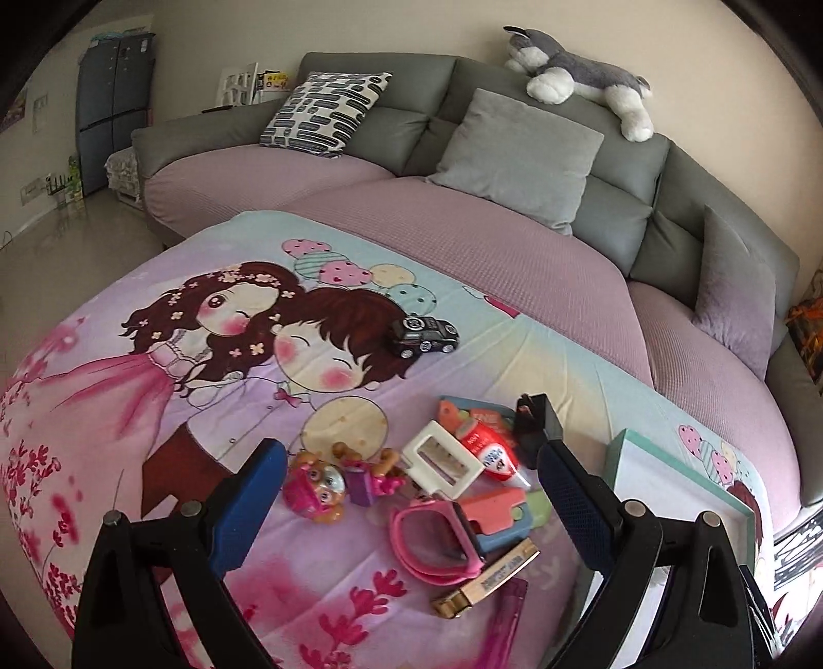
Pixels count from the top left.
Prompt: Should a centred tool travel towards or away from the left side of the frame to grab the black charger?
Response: Away from.

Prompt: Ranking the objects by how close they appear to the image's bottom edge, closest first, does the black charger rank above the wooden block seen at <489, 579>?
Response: No.

